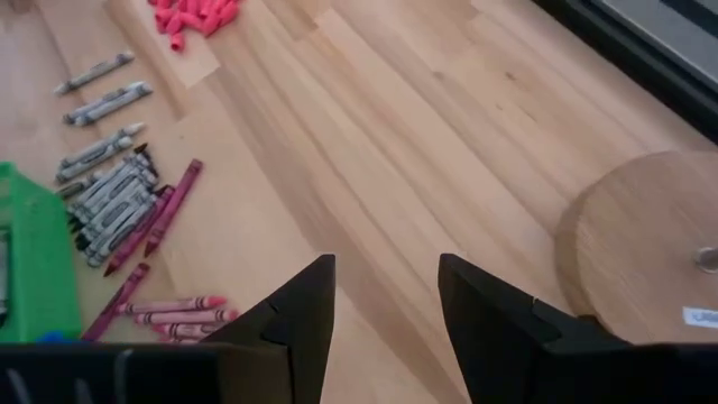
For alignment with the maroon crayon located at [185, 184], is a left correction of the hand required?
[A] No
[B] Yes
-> B
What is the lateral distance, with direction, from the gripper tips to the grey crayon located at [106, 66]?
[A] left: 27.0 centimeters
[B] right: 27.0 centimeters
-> A
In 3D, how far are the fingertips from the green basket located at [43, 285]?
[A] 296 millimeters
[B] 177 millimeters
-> A
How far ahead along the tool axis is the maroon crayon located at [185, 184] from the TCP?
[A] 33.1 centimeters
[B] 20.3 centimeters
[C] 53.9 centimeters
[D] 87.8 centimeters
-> B
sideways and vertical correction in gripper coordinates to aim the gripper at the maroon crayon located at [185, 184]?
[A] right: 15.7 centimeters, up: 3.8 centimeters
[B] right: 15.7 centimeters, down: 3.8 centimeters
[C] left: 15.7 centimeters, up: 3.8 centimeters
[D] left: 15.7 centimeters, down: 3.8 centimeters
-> D
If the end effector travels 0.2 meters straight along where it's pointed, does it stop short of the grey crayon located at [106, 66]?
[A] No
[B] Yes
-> B
